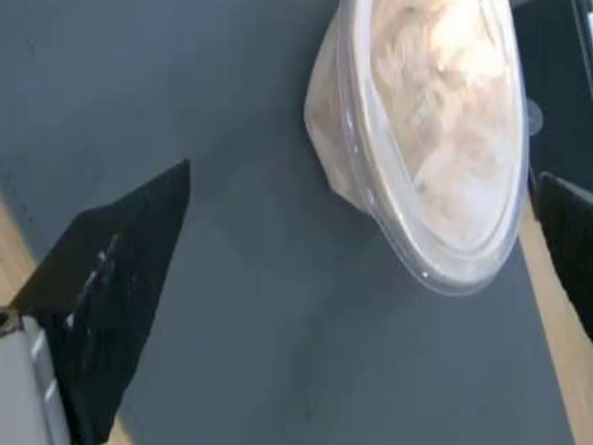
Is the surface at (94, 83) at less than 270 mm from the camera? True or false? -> true
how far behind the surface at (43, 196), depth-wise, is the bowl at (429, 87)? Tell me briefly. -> With the surface at (43, 196) set to zero depth, the bowl at (429, 87) sits at 132 mm.
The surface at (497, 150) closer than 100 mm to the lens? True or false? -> false
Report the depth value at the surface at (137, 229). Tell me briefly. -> Measured from the camera, the surface at (137, 229) is 102 mm away.
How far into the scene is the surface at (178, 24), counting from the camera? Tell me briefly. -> In camera coordinates, the surface at (178, 24) has a depth of 183 mm.
